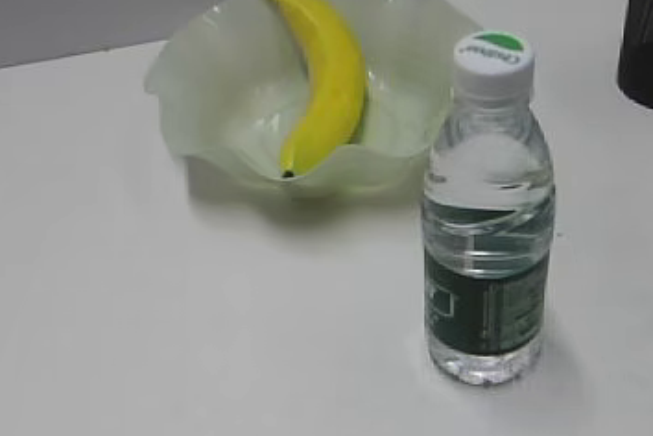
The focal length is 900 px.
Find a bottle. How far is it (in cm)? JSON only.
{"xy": [487, 213], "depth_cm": 37.2}
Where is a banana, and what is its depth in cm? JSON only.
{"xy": [327, 43], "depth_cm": 60.2}
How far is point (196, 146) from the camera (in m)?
0.546
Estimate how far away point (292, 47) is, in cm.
62.9
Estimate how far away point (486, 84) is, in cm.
34.6
